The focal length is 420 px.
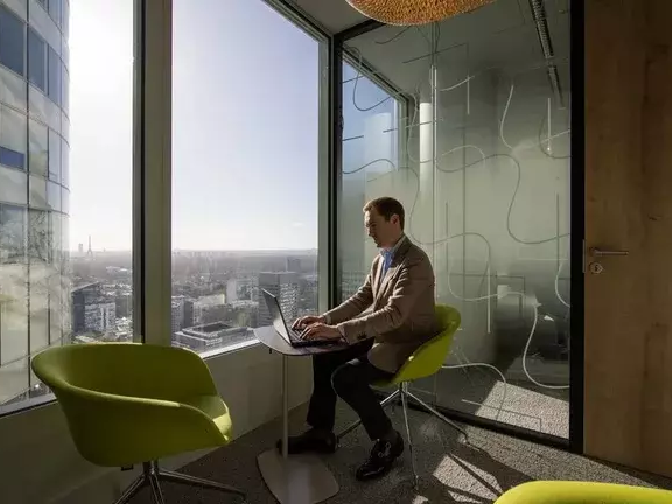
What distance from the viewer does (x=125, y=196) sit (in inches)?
82.2

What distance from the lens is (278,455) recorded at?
88.4 inches

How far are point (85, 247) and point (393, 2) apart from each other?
5.53 feet

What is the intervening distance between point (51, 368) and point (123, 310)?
1.99 feet

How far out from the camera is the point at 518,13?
2.43m

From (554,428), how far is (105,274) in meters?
2.53

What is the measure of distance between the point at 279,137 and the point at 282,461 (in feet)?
6.59

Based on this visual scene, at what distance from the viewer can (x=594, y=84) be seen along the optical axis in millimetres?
2121

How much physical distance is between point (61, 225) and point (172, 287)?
0.56m

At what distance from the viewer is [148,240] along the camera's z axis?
2.11 meters

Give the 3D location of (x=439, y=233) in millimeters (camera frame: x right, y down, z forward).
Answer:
(713, -124, 2848)

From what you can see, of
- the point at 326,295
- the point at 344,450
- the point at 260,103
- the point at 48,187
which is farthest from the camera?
the point at 326,295

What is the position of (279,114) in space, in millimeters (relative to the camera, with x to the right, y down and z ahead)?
(-383, -945, 2926)

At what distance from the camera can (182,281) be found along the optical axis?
7.61 feet

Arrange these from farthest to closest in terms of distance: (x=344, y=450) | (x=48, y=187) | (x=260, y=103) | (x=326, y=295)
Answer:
(x=326, y=295) > (x=260, y=103) > (x=344, y=450) > (x=48, y=187)

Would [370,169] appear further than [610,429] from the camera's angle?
Yes

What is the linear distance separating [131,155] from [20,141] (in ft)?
1.44

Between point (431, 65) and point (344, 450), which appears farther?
point (431, 65)

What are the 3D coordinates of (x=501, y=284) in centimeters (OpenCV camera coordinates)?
(103, 20, 256)

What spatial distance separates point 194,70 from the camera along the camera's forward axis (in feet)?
7.76

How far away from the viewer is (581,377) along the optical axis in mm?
2200

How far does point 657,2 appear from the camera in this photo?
196cm
